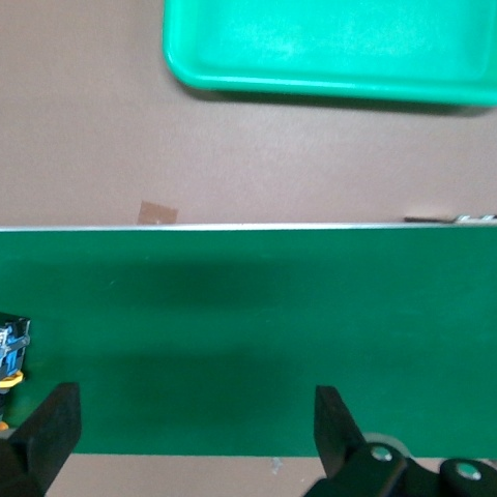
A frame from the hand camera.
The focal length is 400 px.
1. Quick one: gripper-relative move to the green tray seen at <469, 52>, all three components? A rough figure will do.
0.19 meters to the right, 0.19 meters up and 0.14 meters forward to reach the green tray seen at <469, 52>.
